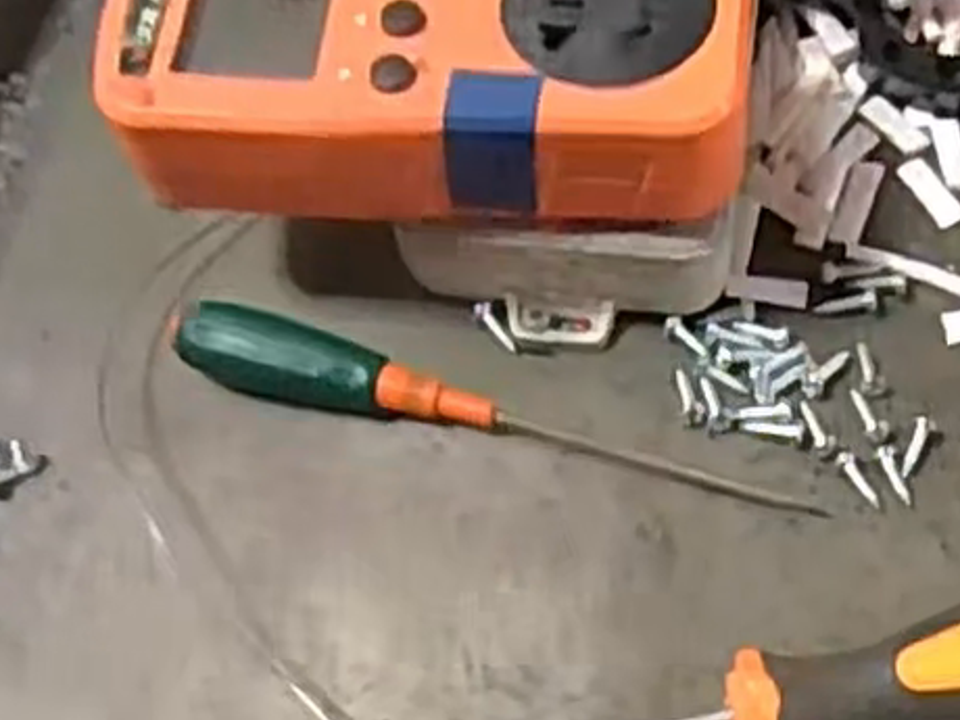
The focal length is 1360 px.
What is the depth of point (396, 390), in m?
0.29
